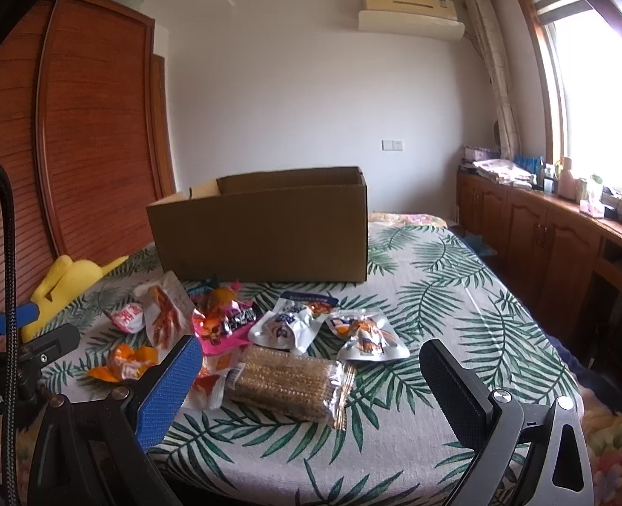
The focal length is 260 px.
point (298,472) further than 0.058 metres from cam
yes
